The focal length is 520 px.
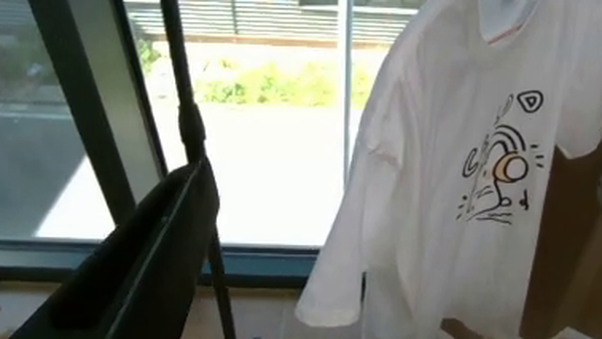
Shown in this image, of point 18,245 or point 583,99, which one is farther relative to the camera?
point 18,245

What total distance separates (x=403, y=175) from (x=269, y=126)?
756mm

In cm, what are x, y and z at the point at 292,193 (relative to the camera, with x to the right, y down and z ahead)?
(-1.6, 6.2, 133.0)

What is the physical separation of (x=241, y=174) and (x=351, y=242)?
0.831 metres

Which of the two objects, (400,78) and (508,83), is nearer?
(400,78)

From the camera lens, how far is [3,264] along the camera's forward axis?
158.6 centimetres

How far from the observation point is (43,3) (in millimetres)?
902

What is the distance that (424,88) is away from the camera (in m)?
0.468

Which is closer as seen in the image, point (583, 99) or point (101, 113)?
point (583, 99)

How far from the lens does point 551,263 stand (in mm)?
1068

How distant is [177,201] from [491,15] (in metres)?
0.463

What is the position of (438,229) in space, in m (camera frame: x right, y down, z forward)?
(0.179, 0.078, 0.652)

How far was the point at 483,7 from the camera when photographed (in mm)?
487

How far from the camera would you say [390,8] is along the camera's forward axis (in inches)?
39.41

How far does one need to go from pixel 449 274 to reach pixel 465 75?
0.357 m

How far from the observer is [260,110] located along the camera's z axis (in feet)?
3.918

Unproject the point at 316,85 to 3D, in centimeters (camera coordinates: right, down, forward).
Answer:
(3.7, -18.0, 113.2)

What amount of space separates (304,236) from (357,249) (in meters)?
0.917

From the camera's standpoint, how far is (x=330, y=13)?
102.7 cm

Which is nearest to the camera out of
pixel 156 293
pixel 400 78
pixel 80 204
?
pixel 156 293

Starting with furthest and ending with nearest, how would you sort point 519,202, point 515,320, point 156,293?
1. point 515,320
2. point 519,202
3. point 156,293

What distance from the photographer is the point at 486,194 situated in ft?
2.541

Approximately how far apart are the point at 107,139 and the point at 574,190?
0.907 metres
